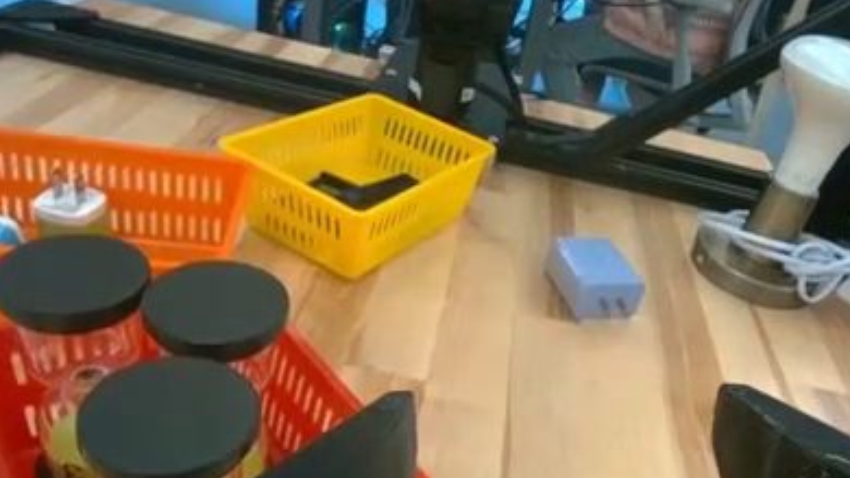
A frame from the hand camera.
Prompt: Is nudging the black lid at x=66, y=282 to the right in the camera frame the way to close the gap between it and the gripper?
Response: Yes.

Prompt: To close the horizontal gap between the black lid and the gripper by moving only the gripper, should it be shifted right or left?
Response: Left.

